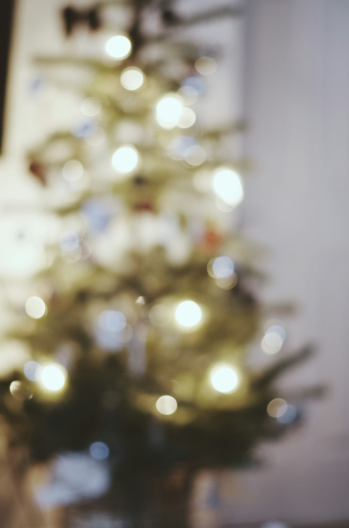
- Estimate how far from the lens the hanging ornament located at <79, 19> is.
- 54.8 in.
